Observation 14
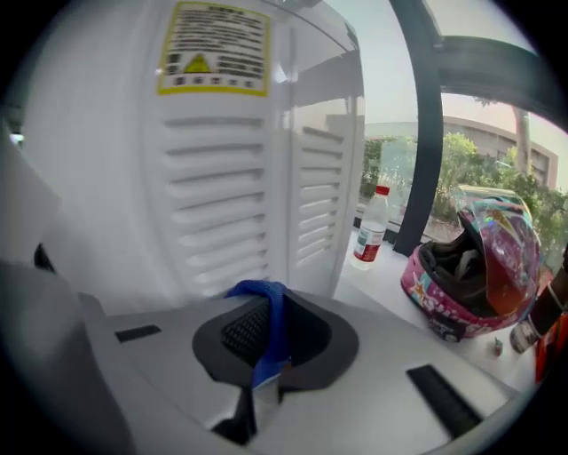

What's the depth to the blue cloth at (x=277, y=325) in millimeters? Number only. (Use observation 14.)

89

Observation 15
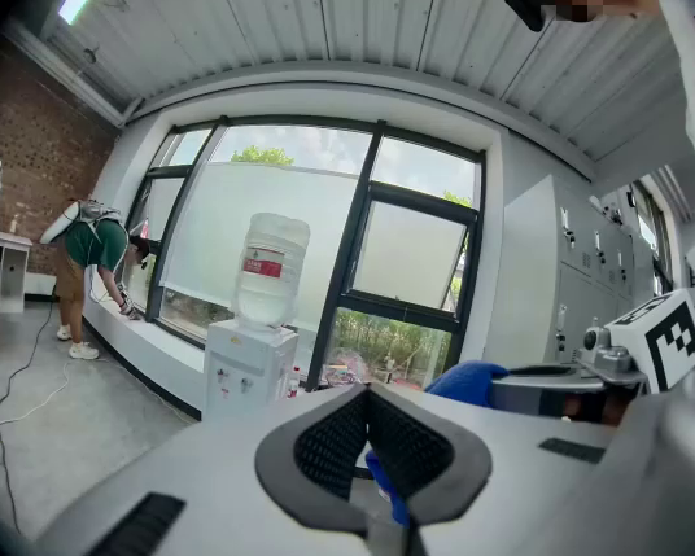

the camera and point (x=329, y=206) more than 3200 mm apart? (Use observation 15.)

No

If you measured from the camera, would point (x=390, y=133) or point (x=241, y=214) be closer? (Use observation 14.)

point (x=241, y=214)

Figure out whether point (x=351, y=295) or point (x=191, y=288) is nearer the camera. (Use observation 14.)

point (x=191, y=288)

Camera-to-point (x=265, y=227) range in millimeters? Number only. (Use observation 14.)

88

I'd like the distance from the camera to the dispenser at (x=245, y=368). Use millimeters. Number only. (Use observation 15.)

651

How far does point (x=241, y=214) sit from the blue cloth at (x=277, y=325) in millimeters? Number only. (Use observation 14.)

86

